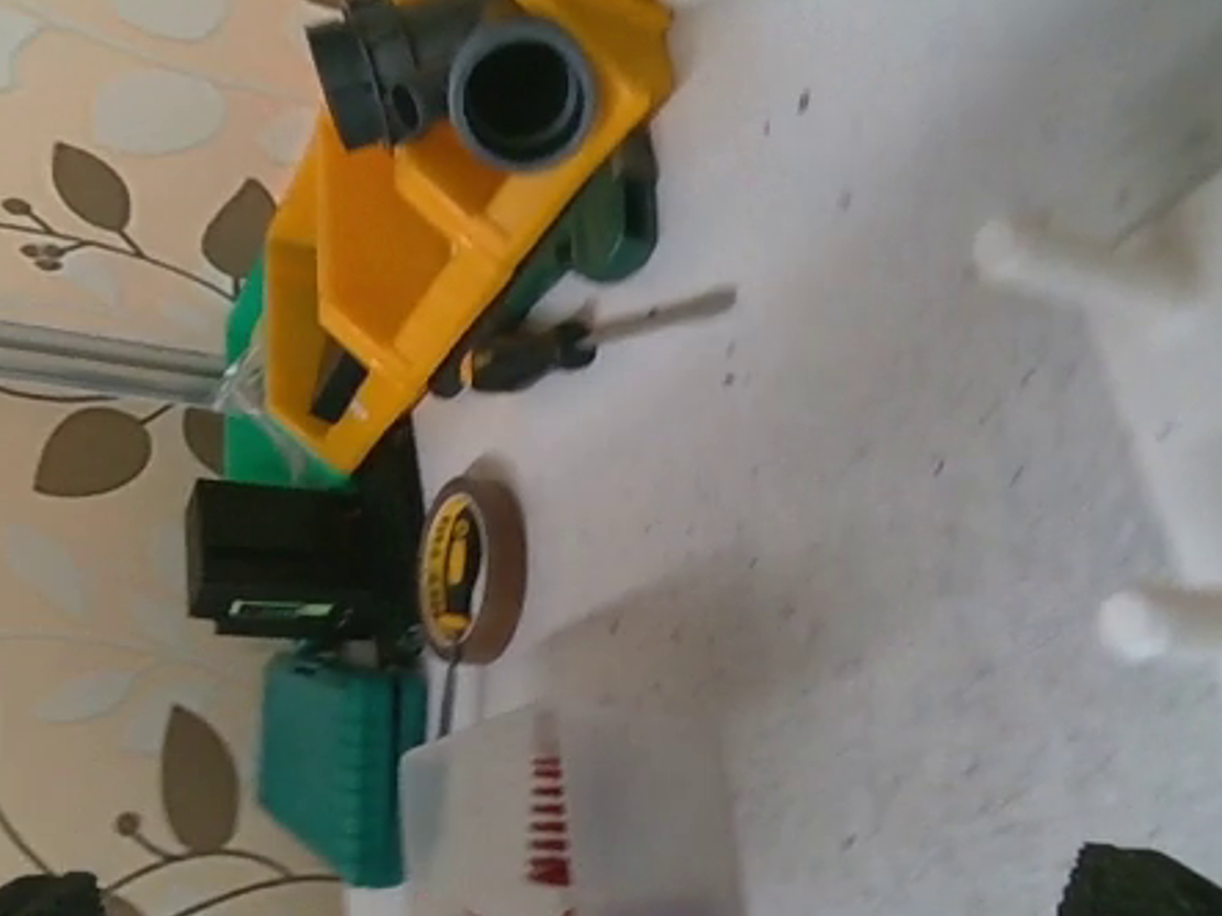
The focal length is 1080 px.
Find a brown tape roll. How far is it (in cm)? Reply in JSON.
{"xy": [470, 544], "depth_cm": 54.9}
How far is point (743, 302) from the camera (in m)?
0.398
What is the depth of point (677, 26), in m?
0.449
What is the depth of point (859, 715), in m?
0.332
